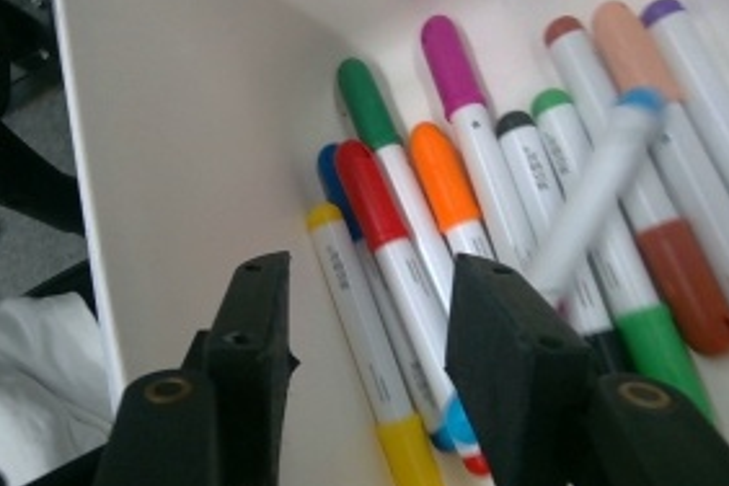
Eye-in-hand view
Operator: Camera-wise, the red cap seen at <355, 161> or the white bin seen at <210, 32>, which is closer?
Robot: The white bin.
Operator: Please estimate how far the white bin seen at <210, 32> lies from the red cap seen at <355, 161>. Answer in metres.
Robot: 0.075 metres.
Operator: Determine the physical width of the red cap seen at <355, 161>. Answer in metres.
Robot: 0.016 metres.
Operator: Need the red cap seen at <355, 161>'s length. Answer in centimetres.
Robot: 4.4 centimetres.
